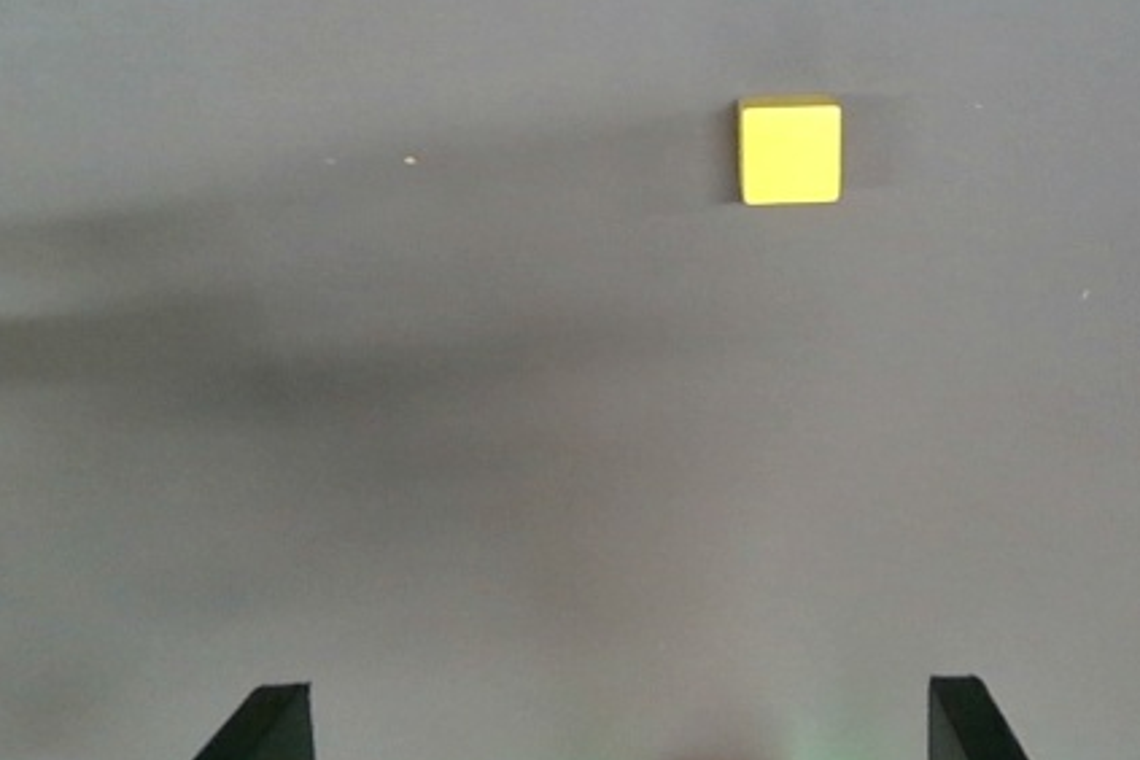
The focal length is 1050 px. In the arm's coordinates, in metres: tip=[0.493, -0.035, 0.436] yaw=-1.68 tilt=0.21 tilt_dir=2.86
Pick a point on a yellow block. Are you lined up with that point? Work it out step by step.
Yellow block: pixel (788, 133)
Spot straight below the gripper: (690, 178)
Offset right in the image ~ 0.051 m
Offset up in the image ~ 0.031 m
Image right, in the arm's axes = (cos(yaw), sin(yaw)) = (cos(-1.68), sin(-1.68)) = (-0.109, -0.994)
Image up, in the arm's axes = (-sin(yaw), cos(yaw)) = (0.994, -0.109)
Move = offset right * image right + offset up * image up = 0.051 * (-0.109, -0.994) + 0.031 * (0.994, -0.109) = (0.025, -0.054) m
New position = tip + move = (0.493, -0.035) + (0.025, -0.054) = (0.518, -0.089) m
Distance to move = sqrt(0.025**2 + (-0.054)**2) = 0.060 m
Lined up (within 0.02 m)? 0.060 >= 0.02, so no
